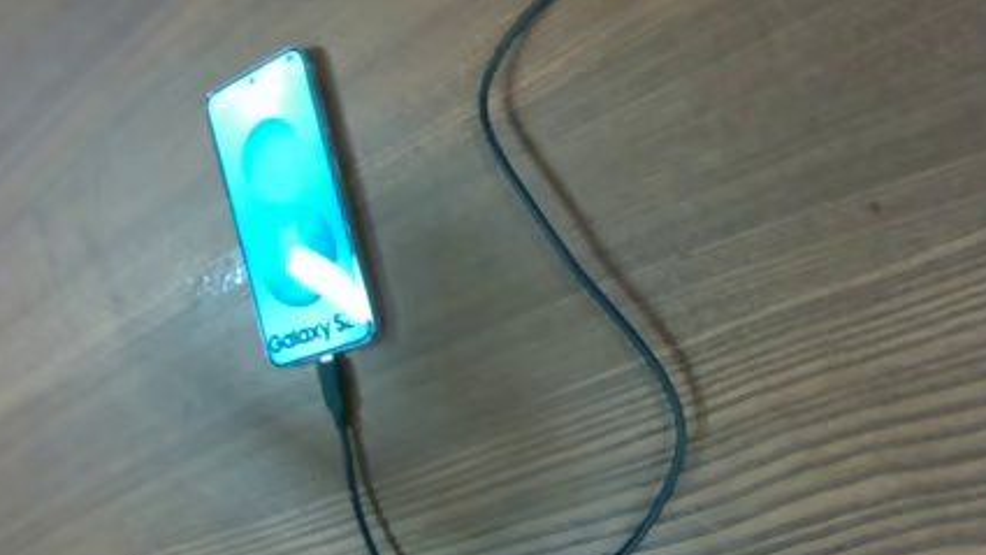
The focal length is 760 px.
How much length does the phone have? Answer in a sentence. The true length of the phone, not its pixel size, is 14.5cm.
